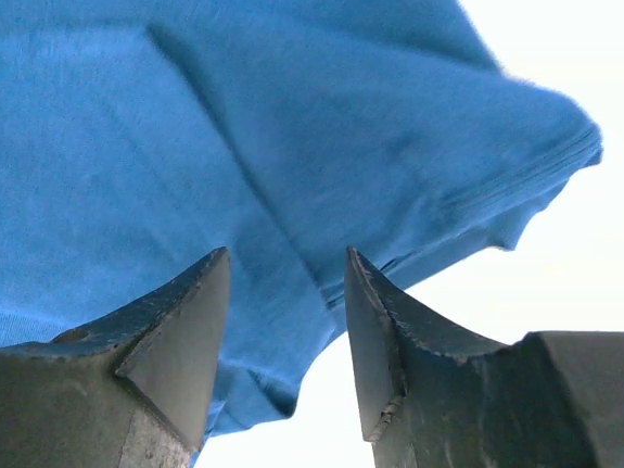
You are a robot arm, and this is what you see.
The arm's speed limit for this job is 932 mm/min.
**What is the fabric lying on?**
The blue fabric is lying on a plain white surface.

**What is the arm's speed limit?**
The arm's speed limit is 932 mm/min.

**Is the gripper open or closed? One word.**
Open

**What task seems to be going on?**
The gripper seems to be handling a piece of cloth, perhaps to pick it up or fold it.

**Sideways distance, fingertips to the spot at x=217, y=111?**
left: 20mm

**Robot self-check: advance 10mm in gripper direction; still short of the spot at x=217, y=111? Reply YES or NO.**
YES

